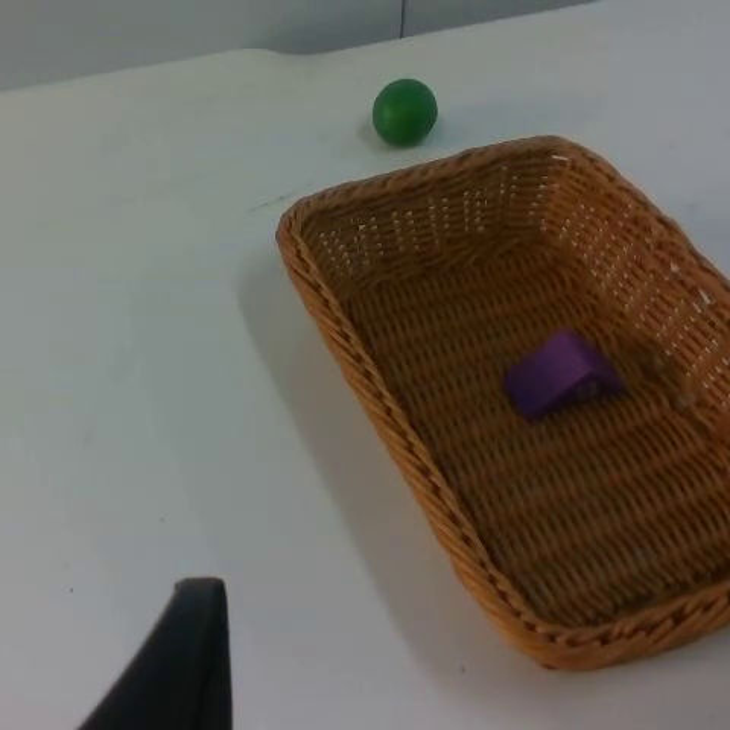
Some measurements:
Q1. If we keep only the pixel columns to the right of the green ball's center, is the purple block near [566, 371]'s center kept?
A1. yes

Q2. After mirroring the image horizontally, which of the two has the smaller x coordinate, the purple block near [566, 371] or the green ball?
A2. the purple block

